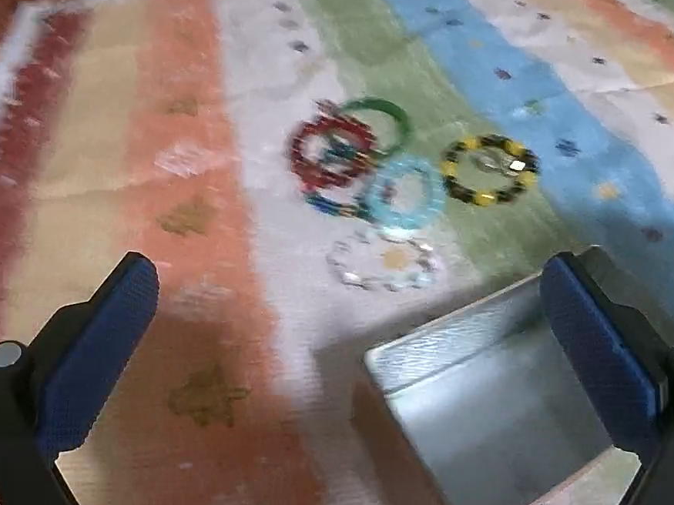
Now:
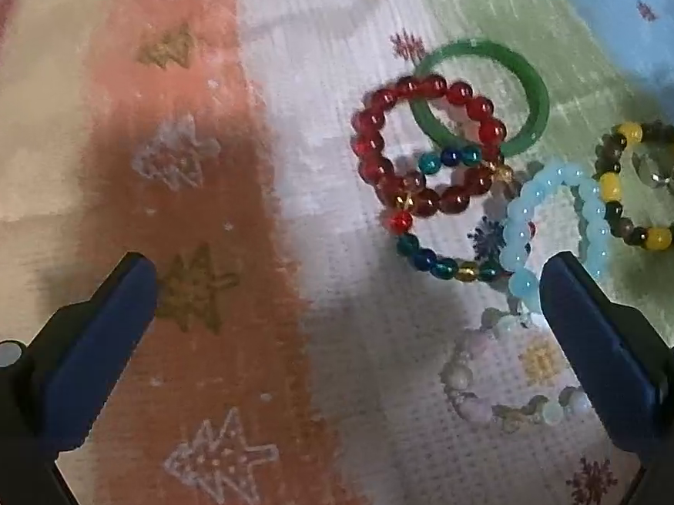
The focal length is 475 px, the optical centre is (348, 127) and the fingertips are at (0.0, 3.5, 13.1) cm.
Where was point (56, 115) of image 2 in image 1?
[106, 140]
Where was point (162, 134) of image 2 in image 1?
[176, 148]
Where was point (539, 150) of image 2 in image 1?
[403, 153]
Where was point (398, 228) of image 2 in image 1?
[309, 192]
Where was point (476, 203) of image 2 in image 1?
[357, 179]
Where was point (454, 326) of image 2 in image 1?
[339, 238]
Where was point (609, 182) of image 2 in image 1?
[447, 166]
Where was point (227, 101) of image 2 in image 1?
[216, 132]
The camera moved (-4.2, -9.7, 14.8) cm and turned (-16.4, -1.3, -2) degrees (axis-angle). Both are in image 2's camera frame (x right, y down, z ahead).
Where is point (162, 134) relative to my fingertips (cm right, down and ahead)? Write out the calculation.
Match in image 1: (176, 148)
Lens distortion: small
With the camera's turn undone = (176, 148) rotated by (16.4, 1.3, 2) degrees = (185, 4)
Shift in y = 4 - 134 = -130 px
Pixels from centre = 4 - 127 = -123 px
Depth = (focal length · move down - pixels from centre · move ahead) / shift = (475 · (-9.7) - (-123) · 14.8) / (-130) = (-4607.5 - (-1820.4)) / (-130) = -2787.1 / (-130) = 21.4 cm
Right of the camera ≈ -8.9 cm
Down from the camera ≈ 0.3 cm
From the fingertips = (right, down, depth) - fingertips = (-8.9, 0.3, 21.4) - (0.0, 3.5, 13.1) = (-8.9, -3.2, 8.3) cm
Between the fingers? no
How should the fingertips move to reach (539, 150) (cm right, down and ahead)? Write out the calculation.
Match in image 1: (403, 153)
Lens distortion: small
With the camera's turn undone = (403, 153) rotated by (16.4, 1.3, 2) degrees = (417, 17)
Shift in y = 17 - 150 = -133 px
Pixels from centre = 17 - 127 = -110 px
Depth = (focal length · move down - pixels from centre · move ahead) / shift = (475 · (-9.7) - (-110) · 14.8) / (-133) = (-4607.5 - (-1628)) / (-133) = -2979.5 / (-133) = 22.4 cm
Right of the camera ≈ 9.6 cm
Down from the camera ≈ 1.1 cm
From the fingertips = (right, down, depth) - fingertips = (9.6, 1.1, 22.4) - (0.0, 3.5, 13.1) = (9.6, -2.4, 9.3) cm
Between the fingers? no
